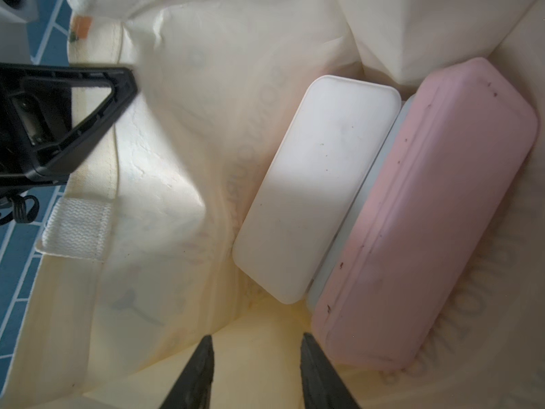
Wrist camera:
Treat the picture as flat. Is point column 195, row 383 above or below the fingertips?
below

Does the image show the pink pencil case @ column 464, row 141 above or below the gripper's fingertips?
above

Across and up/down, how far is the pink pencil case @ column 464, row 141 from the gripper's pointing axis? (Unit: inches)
right by 4.7 inches; up by 2.5 inches

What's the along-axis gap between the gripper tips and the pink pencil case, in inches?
2.8 inches

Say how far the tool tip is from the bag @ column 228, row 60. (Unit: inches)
7.1 inches

